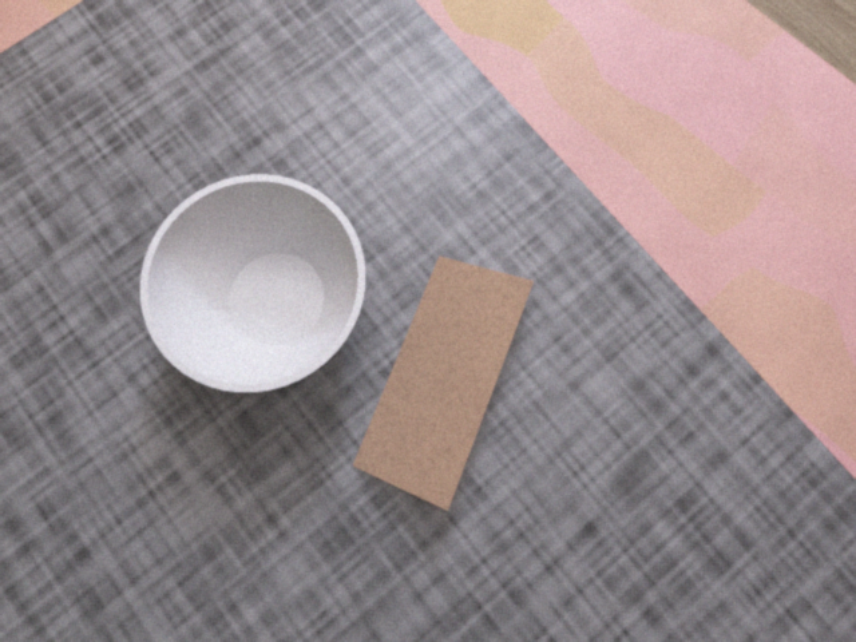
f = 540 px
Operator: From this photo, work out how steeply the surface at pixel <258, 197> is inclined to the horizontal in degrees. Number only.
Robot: 67
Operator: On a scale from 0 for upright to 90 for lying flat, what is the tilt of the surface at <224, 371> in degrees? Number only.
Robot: 25
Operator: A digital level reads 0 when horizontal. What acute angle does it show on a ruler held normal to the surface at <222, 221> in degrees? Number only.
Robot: 30
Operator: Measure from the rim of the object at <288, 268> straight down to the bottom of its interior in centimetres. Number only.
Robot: 4.4
